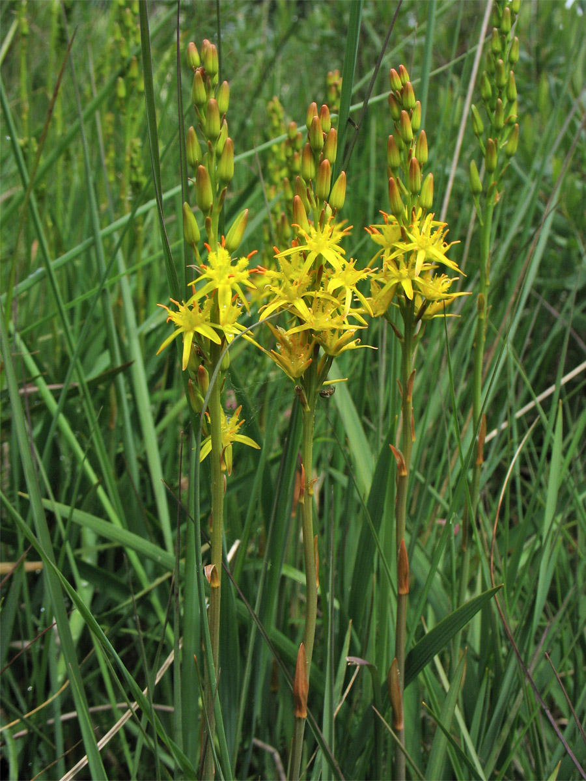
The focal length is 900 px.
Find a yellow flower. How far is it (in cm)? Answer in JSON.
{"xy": [190, 325], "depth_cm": 17.1}
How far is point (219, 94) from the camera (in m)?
0.174
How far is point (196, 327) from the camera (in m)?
0.168
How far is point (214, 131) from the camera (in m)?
0.170
